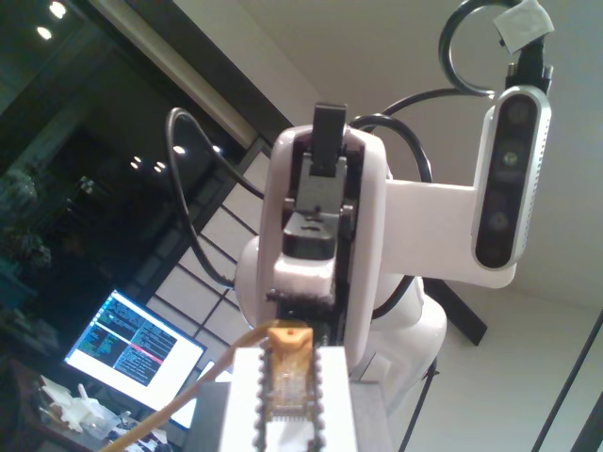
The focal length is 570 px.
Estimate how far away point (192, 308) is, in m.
2.614
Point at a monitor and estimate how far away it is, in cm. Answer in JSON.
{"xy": [128, 348], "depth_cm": 201.7}
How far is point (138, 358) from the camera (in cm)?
203.9
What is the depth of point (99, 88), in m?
2.693
